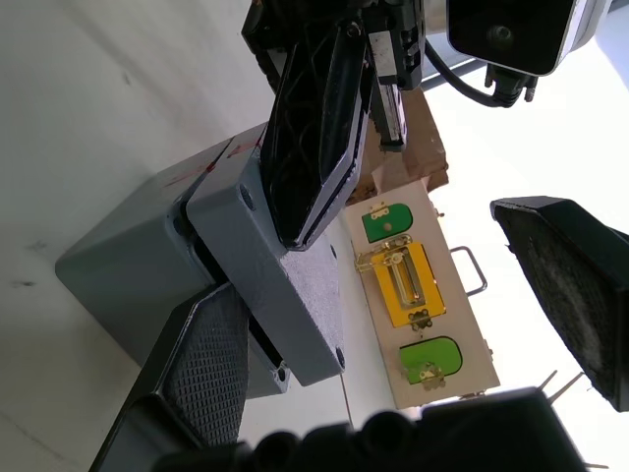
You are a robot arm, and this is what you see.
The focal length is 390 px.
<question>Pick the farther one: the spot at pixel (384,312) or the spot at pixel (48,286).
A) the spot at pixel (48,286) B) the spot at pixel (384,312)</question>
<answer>B) the spot at pixel (384,312)</answer>
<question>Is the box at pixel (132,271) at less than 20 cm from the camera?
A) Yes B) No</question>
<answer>A) Yes</answer>
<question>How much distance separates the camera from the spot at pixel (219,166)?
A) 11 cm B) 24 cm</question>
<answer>A) 11 cm</answer>
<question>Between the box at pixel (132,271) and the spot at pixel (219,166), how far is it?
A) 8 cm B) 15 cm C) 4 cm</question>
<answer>C) 4 cm</answer>
